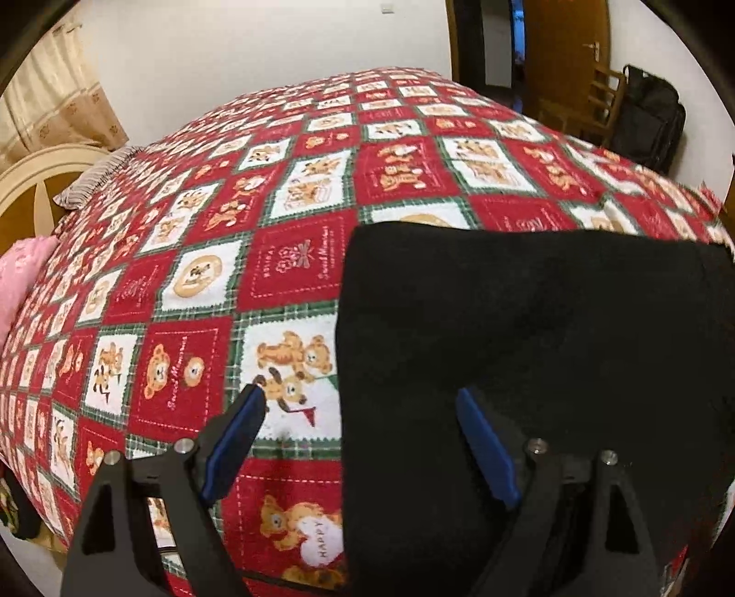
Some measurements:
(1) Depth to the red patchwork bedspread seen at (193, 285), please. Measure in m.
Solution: 0.213 meters
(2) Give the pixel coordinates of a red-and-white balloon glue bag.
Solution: This photo doesn't show any red-and-white balloon glue bag.
